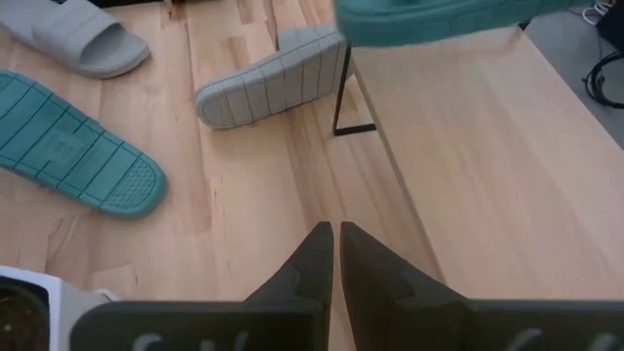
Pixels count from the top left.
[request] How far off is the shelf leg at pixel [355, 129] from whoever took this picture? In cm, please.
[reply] 45.6 cm
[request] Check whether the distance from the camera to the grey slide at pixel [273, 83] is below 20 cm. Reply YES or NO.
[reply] NO
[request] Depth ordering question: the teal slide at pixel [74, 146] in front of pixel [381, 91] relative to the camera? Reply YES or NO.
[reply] NO
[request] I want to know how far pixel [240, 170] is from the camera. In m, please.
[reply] 0.419 m
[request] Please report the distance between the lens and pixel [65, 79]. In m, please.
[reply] 0.490 m
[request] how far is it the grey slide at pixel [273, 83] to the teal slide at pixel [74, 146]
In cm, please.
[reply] 24.6 cm
